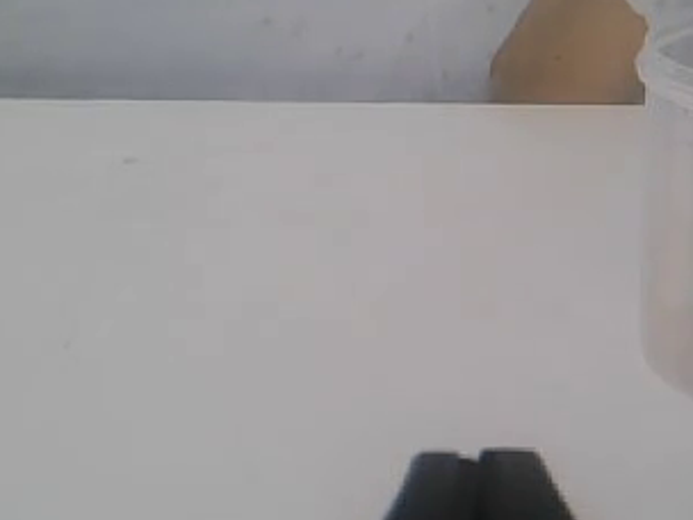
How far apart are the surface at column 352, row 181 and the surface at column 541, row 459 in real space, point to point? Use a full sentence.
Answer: distance from the surface at column 352, row 181 to the surface at column 541, row 459 is roughly 26.2 cm
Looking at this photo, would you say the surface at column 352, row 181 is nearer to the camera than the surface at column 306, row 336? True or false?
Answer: False.
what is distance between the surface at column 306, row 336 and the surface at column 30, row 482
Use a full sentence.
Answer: The distance from the surface at column 306, row 336 to the surface at column 30, row 482 is 13.0 cm.
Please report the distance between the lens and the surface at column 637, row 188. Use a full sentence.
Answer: The distance between the lens and the surface at column 637, row 188 is 61.5 cm.
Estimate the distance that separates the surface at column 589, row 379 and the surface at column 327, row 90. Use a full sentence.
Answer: The straight-line distance between the surface at column 589, row 379 and the surface at column 327, row 90 is 39.0 cm.
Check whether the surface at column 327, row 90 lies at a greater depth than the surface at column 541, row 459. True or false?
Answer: True.
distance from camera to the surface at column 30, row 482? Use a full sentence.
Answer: The depth of the surface at column 30, row 482 is 43.9 cm.
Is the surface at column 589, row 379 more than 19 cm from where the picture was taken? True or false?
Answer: True.
